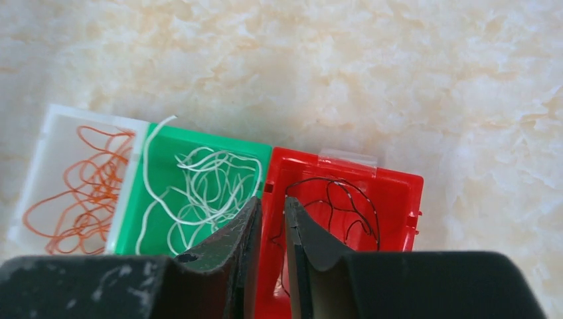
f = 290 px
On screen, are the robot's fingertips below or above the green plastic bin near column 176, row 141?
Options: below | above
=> below
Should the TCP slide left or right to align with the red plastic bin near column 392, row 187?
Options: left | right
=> right
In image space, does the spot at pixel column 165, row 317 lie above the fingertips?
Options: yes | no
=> no
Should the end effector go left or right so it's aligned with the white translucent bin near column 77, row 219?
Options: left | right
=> left
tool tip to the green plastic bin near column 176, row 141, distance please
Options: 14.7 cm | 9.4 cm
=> 14.7 cm
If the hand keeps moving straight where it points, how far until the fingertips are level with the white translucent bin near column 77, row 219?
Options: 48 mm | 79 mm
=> 79 mm
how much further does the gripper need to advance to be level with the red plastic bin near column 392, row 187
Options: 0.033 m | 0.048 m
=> 0.048 m
